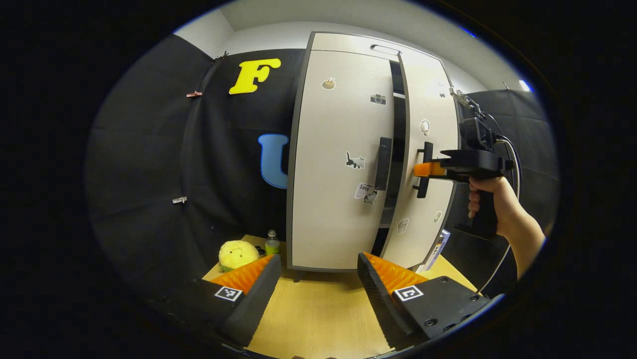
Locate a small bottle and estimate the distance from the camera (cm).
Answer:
[271,243], 56.2 cm

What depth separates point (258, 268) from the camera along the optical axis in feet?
0.361

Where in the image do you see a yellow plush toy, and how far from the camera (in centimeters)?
(238,253), 51.5 centimeters

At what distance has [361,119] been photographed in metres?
0.373

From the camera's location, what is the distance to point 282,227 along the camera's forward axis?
83.4 centimetres

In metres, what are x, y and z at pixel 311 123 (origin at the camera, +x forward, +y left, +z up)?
(0.379, 0.016, 0.166)

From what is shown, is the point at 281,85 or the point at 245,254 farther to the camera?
the point at 281,85

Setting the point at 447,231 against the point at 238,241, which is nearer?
the point at 447,231

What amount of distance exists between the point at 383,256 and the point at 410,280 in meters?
0.309

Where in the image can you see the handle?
(428, 151)

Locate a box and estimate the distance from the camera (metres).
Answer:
[437,250], 0.456 metres

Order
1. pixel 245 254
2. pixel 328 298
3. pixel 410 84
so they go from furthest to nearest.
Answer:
pixel 245 254
pixel 328 298
pixel 410 84

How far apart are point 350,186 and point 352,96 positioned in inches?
10.78

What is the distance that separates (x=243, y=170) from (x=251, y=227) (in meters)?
0.378

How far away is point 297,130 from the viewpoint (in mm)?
383

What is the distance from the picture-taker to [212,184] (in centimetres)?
76.8

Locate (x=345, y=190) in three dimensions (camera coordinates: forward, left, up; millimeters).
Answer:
(407, -71, -29)

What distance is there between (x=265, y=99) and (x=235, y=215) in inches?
29.69

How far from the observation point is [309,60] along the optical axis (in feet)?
1.132

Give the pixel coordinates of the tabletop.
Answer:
(318,319)

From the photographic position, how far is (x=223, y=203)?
0.798m

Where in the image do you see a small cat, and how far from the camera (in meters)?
[355, 160], 0.392 meters

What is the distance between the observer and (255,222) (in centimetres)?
82.8
